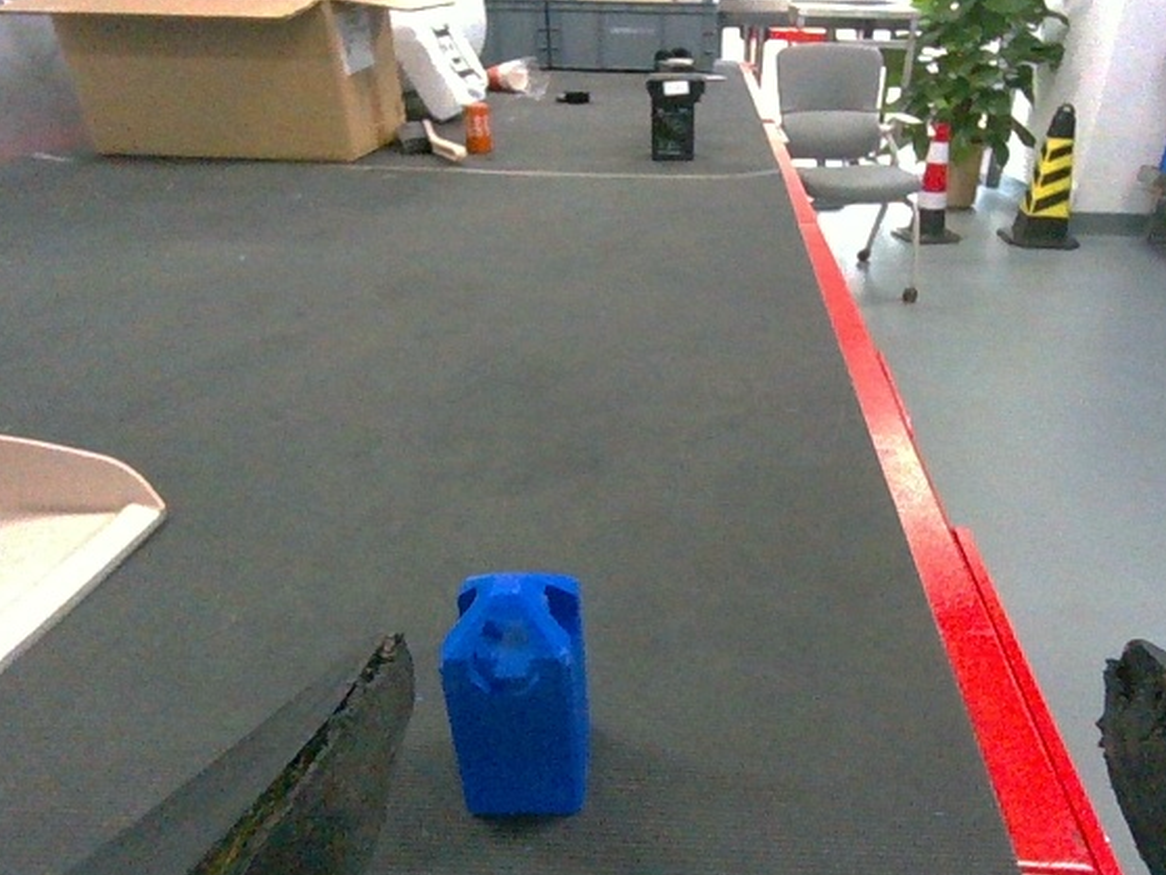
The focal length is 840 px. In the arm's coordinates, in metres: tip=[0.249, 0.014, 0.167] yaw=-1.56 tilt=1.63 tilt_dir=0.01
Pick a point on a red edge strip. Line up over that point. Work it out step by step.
Red edge strip: at (935, 569)
Going straight down, the gripper lands: below the picture
Gap right in the picture ~ 0.138 m
Gap up in the picture ~ 0.315 m
Picture right, in the arm's axes = (cos(yaw), sin(yaw)) = (cos(-1.56), sin(-1.56)) = (0.011, -1.000)
Picture up, in the arm's axes = (-sin(yaw), cos(yaw)) = (1.000, 0.011)
Move = gap right * picture right + gap up * picture up = 0.138 * (0.011, -1.000) + 0.315 * (1.000, 0.011) = (0.317, -0.135) m
Goal = tip + move = (0.249, 0.014) + (0.317, -0.135) = (0.566, -0.121) m
Length of the move = sqrt(0.317**2 + (-0.135)**2) = 0.345 m
Lined up to begin with (within 0.02 m)? 0.345 >= 0.02, so no
